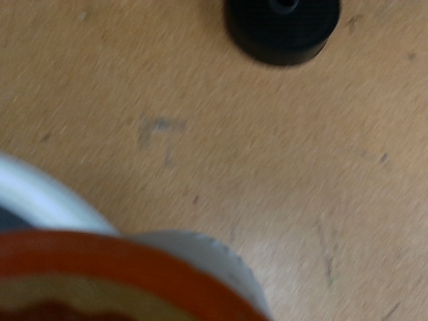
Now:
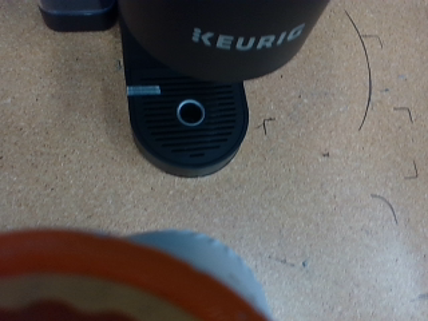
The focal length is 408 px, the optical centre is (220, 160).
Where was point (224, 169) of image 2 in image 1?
[310, 61]
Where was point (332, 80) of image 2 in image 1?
out of view
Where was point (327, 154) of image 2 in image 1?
[413, 54]
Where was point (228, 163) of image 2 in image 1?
[315, 56]
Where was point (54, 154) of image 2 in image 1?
[152, 35]
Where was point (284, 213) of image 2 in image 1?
[367, 107]
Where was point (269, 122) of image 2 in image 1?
[357, 19]
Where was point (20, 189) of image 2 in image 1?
[122, 64]
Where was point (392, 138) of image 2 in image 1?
out of view
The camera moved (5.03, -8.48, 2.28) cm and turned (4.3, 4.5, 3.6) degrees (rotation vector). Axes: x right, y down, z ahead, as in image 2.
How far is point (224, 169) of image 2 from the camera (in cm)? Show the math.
In image 1: (310, 61)
Lens distortion: small
With the camera's turn undone = (310, 61) rotated by (-4.3, -4.5, -3.6) degrees = (271, 90)
Parallax in y = 90 - 169 = -79 px
Pixels from centre = 90 - 160 = -70 px
Depth = (focal length * move down - pixels from centre * move ahead) / parallax = (408 * (-8.48) - (-70) * 2.28) / (-79) = (-3459.84 - (-159.6)) / (-79) = -3300.24 / (-79) = 41.8 cm
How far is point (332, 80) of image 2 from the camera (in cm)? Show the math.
In image 1: out of view, so can't triangulate
Estimated depth: about 47.9 cm
